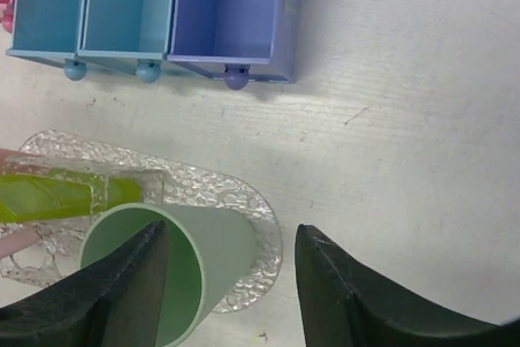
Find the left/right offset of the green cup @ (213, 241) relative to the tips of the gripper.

Left: 1.2 centimeters

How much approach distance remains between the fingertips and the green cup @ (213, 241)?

Around 6.4 centimeters

